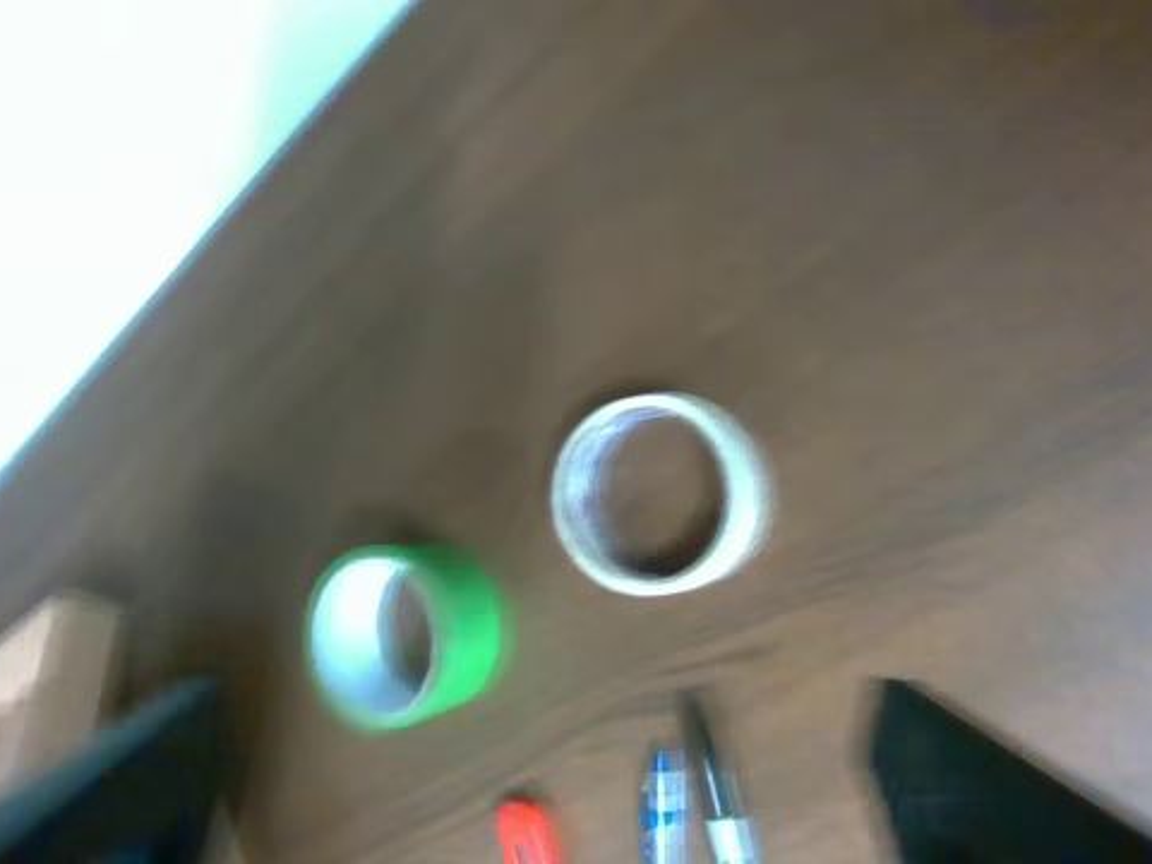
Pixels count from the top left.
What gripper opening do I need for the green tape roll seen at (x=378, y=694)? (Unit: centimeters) It's about 10 cm across.
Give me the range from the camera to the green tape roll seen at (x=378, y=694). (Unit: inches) 16 in.
